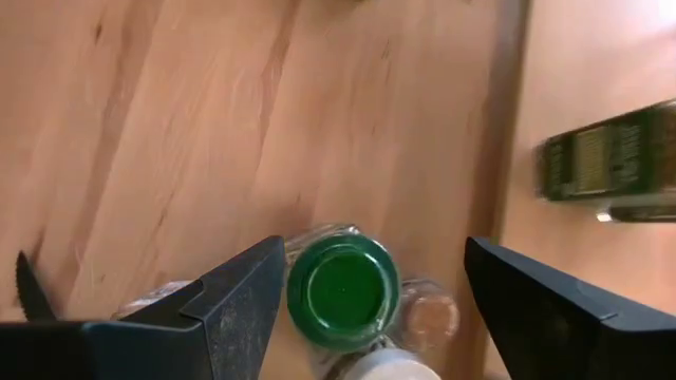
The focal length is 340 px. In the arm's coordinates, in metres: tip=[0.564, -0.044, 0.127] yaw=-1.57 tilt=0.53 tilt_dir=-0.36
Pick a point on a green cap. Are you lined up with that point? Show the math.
Green cap: at (343, 276)
Spot straight below the gripper: (360, 246)
Error right in the picture ≈ -0.006 m
Error up in the picture ≈ -0.011 m
Picture right, in the arm's axes = (cos(yaw), sin(yaw)) = (cos(-1.57), sin(-1.57)) = (0.001, -1.000)
Picture up, in the arm's axes = (-sin(yaw), cos(yaw)) = (1.000, 0.001)
Move = error right × picture right + error up × picture up = -0.006 × (0.001, -1.000) + (-0.011) × (1.000, 0.001) = (-0.011, 0.006) m
Goal = tip + move = (0.564, -0.044) + (-0.011, 0.006) = (0.553, -0.038) m
Distance to move = √((-0.011)² + 0.006²) = 0.013 m
Lined up (within 0.02 m)? 0.013 < 0.02, so yes
